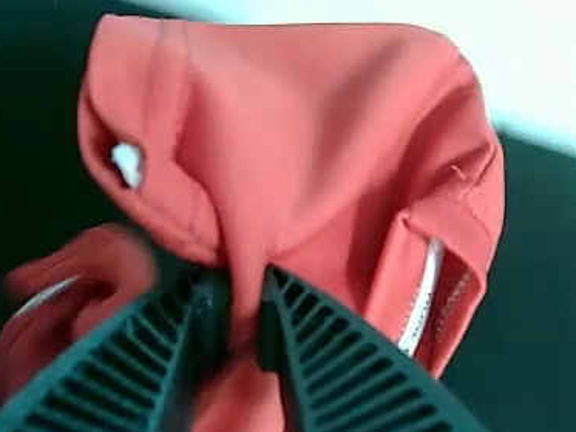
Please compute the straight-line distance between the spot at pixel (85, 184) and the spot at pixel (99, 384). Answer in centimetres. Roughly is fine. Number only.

33

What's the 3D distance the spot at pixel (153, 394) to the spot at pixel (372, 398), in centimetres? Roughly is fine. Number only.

3

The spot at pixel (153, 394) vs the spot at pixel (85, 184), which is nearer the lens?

spot at pixel (153, 394)

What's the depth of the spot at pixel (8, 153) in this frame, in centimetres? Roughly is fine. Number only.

42

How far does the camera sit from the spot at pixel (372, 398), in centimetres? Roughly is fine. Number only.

10

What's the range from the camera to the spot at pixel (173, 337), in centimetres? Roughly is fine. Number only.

12

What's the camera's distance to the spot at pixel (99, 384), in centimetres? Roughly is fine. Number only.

10

